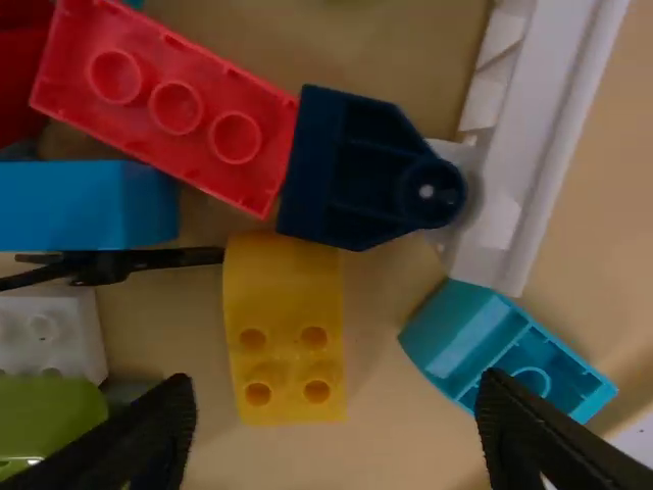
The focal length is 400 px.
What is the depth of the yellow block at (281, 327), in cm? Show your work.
Real size ≈ 3.1 cm
Opposite edges: (224, 329), (341, 326)
Size in the image = √((341 − 224)² + (329 − 326)²) = 117 px
Distance from the camera = focal length × real size ÷ size in the image = 400 × 3.1 ÷ 117 = 10.6 cm
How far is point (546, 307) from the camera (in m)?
0.13
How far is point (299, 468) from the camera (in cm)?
14.6
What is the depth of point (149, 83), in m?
0.10
